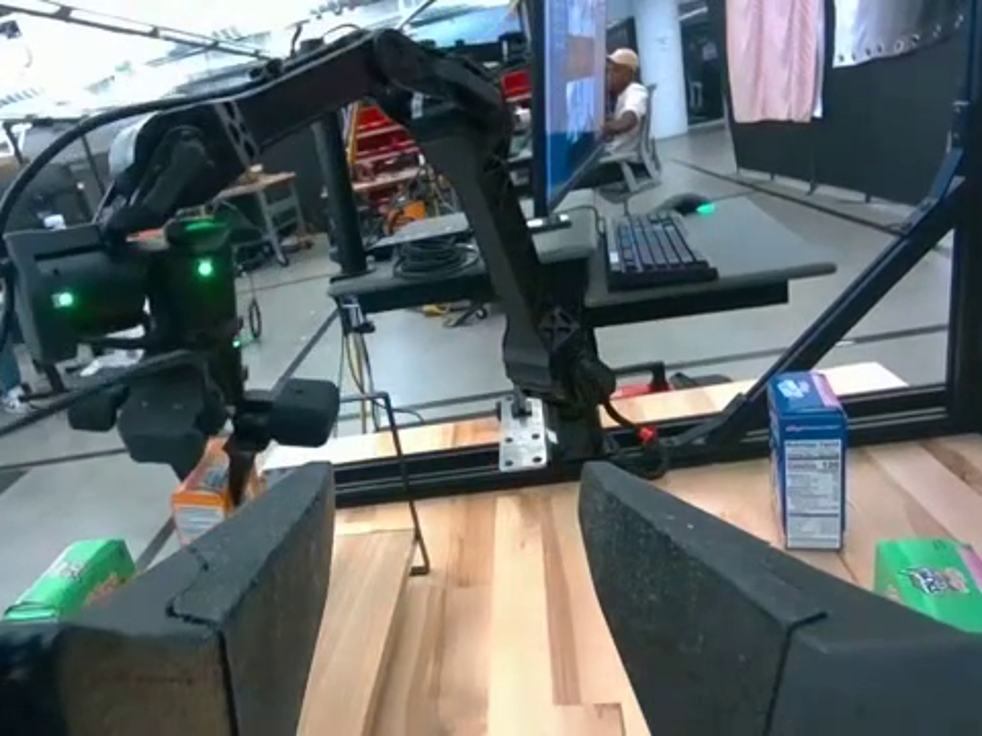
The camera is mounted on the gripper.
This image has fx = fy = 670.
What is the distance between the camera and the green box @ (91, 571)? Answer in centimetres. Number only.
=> 41.3
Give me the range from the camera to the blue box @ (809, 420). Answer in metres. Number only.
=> 0.480
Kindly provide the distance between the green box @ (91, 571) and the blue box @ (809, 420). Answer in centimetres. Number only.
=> 50.5
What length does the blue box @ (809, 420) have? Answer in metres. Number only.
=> 0.137
